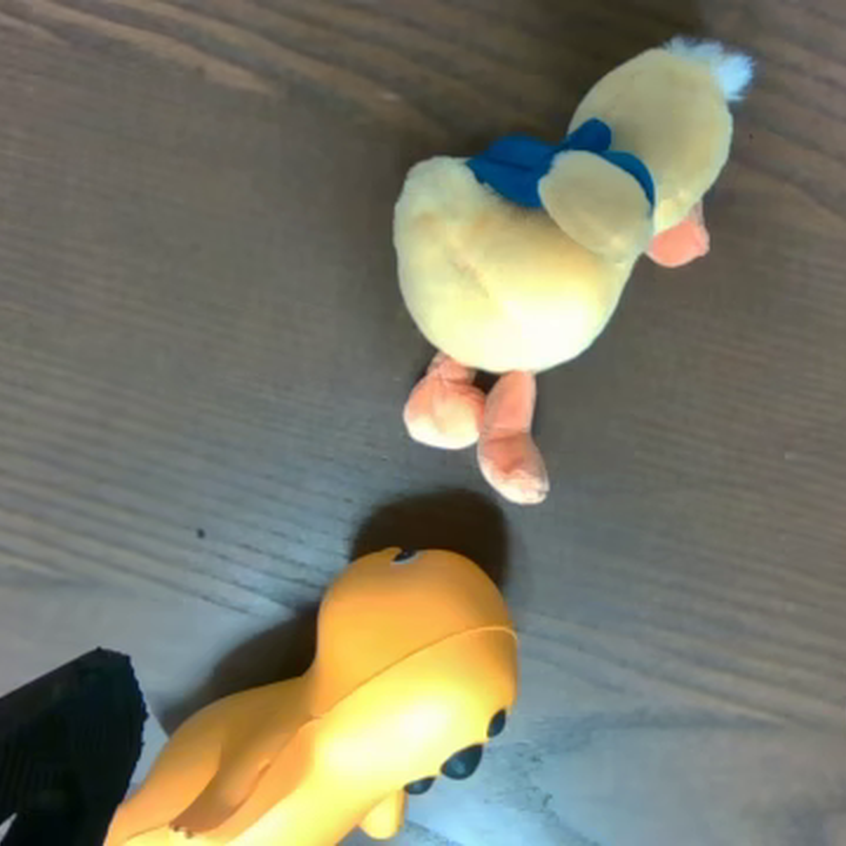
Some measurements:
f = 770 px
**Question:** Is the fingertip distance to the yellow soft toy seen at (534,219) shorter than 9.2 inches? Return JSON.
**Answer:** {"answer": true}

